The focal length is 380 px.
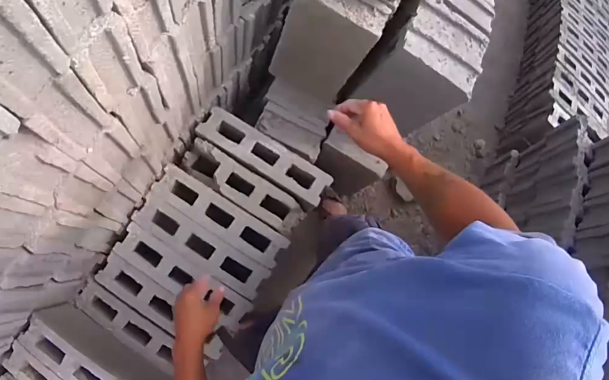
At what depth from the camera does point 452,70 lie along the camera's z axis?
2.420 ft

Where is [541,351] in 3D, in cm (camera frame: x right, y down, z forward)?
(11.3, 7.7, 13.9)

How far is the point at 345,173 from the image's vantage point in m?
1.38

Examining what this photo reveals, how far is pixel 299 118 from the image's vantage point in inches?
42.25

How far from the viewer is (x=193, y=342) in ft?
1.73

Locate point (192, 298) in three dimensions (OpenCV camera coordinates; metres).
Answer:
(-0.181, 0.184, 0.590)

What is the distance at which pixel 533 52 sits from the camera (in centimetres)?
151.7

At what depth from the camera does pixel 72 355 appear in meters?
0.68

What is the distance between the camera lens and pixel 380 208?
1.42 meters

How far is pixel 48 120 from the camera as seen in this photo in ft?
1.37

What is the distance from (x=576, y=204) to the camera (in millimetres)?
859

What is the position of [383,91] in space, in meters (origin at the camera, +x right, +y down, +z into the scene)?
(0.187, -0.224, 0.843)
